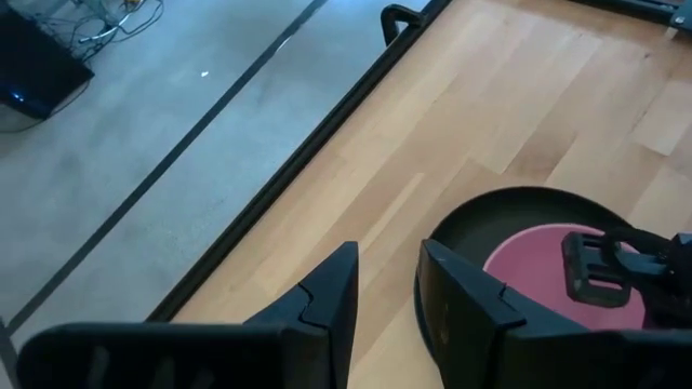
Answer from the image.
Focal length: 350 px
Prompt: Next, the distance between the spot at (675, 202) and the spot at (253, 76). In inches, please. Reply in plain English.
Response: The spot at (675, 202) and the spot at (253, 76) are 70in apart.

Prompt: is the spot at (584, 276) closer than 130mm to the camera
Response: no

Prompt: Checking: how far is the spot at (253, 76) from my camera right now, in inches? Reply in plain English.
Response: Relative to the camera, the spot at (253, 76) sits at a depth of 72in.

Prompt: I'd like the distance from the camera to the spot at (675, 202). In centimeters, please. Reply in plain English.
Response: From the viewpoint of this photo, the spot at (675, 202) is 39cm away.

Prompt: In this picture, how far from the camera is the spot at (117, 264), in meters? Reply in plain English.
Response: From the lens, the spot at (117, 264) is about 1.54m away.

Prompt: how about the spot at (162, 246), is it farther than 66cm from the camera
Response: yes

